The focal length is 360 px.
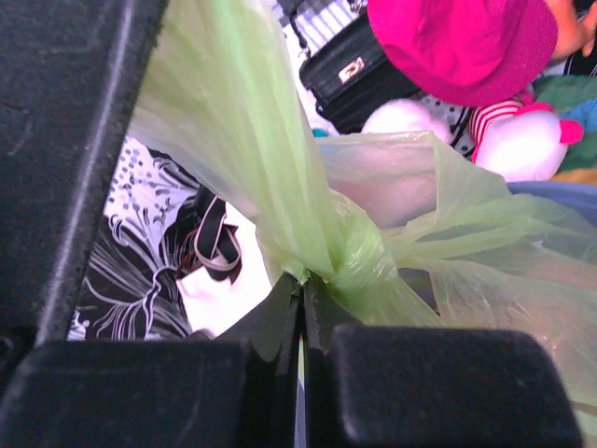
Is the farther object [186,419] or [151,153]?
[151,153]

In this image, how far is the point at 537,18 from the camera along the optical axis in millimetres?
425

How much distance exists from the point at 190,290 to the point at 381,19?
559 mm

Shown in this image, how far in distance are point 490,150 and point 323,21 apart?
0.330 meters

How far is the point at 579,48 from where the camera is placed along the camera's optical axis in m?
0.524

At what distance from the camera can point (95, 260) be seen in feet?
2.079

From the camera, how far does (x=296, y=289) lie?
0.115m

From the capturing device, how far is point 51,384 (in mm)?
31

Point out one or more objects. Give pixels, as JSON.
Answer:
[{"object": "knot", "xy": [358, 261]}]

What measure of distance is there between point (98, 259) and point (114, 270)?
3.3 centimetres

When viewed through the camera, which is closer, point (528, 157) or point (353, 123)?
point (528, 157)

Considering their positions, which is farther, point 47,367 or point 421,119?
point 421,119

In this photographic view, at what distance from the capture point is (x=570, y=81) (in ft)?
1.708

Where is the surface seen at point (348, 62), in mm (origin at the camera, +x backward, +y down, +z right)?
(-552, -255, 74)

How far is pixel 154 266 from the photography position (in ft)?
2.357

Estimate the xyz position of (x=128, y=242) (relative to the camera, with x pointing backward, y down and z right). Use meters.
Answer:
(-0.687, 0.025, -0.327)

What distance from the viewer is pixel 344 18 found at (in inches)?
22.22

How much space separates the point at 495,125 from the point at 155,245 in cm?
64.0
